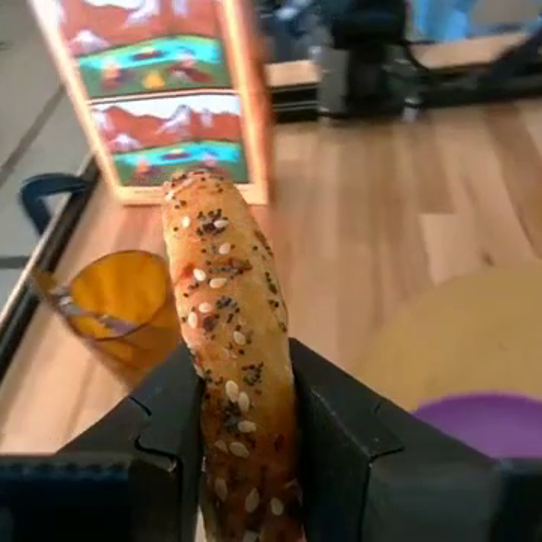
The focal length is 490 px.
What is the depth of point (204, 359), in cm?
8.6
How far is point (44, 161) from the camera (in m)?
2.54
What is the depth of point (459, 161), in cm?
55.5
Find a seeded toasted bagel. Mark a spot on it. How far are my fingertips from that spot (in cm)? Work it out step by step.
Where the fingertips would meet: pixel (248, 360), depth ≈ 11.0 cm
Seeded toasted bagel: pixel (232, 309), depth ≈ 8.7 cm
Ahead = object depth − fingertip depth = 8.7 − 11.0 = -2.3 cm
Right of the fingertips ≈ -0.5 cm
Down from the fingertips ≈ -1.3 cm
Straight-line distance = √(ahead² + right² + down²) = √((-2.3)² + (-0.5)² + (-1.3)²) = 2.7 cm
